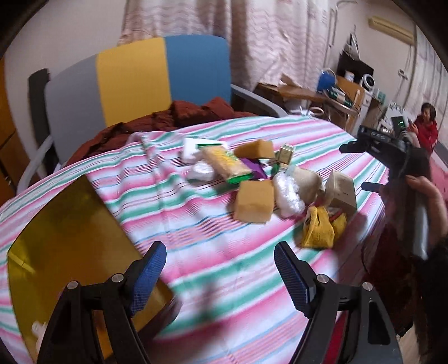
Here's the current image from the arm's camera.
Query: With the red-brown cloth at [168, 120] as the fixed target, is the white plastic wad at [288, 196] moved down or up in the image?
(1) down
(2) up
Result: (2)
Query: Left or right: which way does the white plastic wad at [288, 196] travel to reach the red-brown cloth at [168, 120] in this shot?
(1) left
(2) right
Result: (1)
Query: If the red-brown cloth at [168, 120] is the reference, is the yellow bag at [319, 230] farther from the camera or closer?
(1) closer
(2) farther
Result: (1)
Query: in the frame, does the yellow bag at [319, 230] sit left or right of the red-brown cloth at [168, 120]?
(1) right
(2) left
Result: (1)
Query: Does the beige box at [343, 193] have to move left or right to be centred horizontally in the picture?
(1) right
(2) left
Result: (2)
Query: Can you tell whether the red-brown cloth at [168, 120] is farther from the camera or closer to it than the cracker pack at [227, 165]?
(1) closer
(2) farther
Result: (2)
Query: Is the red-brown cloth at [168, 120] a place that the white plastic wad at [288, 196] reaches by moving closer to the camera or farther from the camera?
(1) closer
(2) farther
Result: (2)
